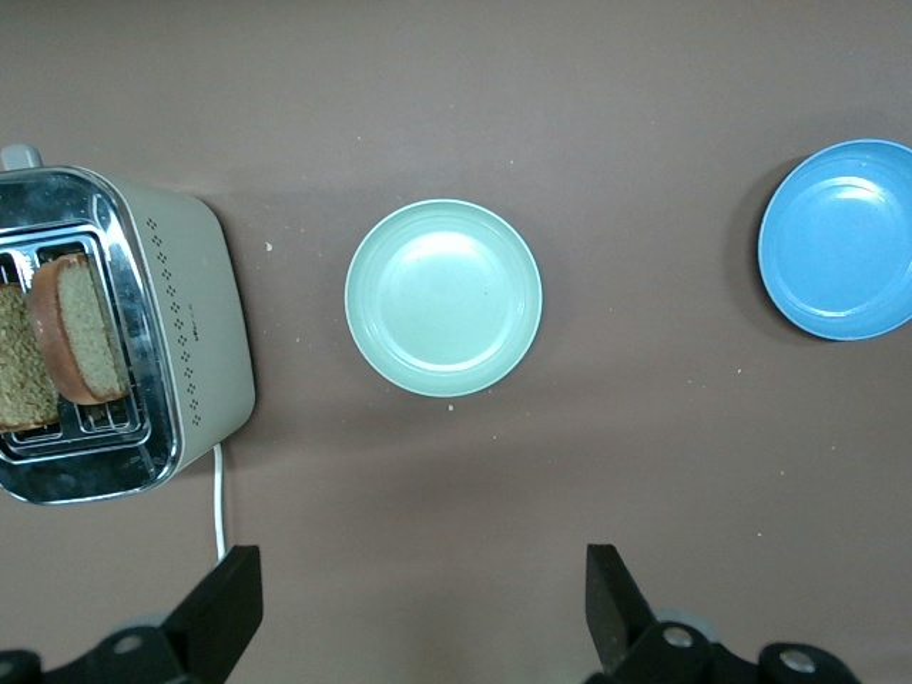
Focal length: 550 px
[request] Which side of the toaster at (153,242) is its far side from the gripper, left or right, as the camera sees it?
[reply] Left
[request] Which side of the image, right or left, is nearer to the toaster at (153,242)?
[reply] Left
